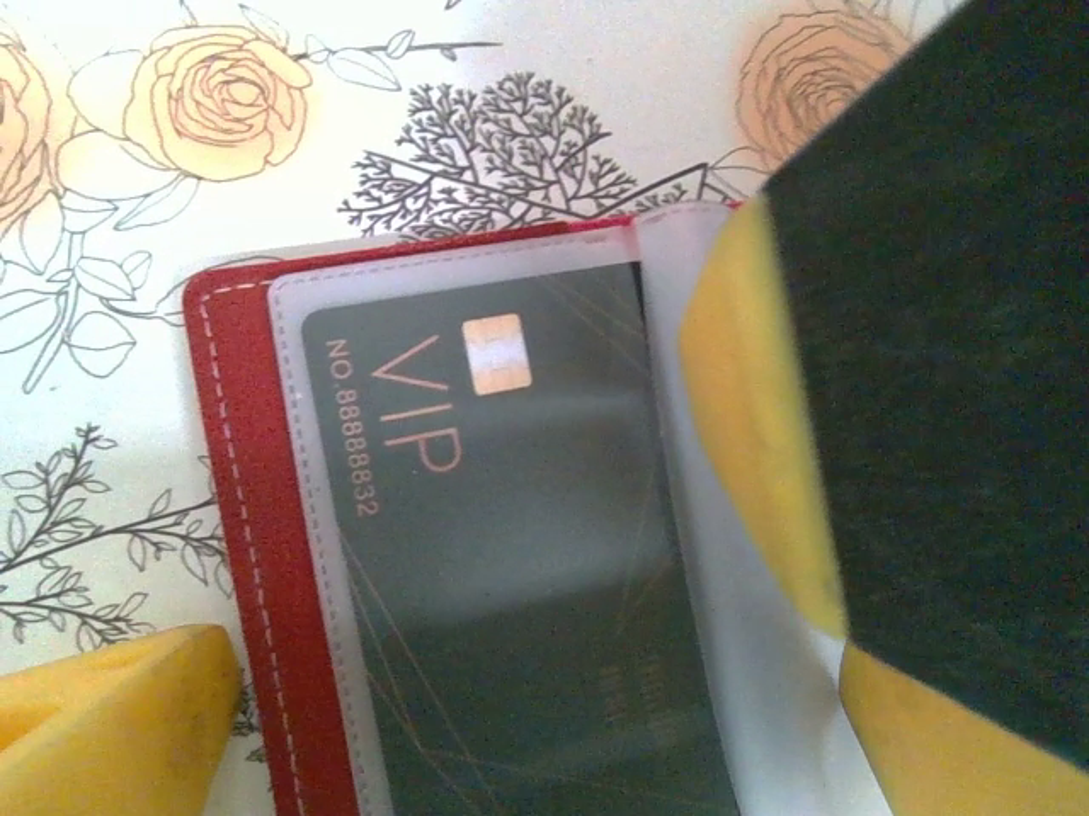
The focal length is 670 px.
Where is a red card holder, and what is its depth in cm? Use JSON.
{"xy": [228, 327], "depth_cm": 9.2}
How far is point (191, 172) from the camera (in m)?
0.102
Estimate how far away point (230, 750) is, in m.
0.095
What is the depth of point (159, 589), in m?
0.095
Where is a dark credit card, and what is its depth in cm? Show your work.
Position in the image: (489, 424)
Edge pixels: (352, 593), (675, 534)
Size in pixels = √((675 - 352)² + (593 - 534)²) = 328 px
Actual size ≈ 4.7 cm
Distance = focal length · actual size / size in pixels = 670 · 4.7 / 328 = 9.6 cm
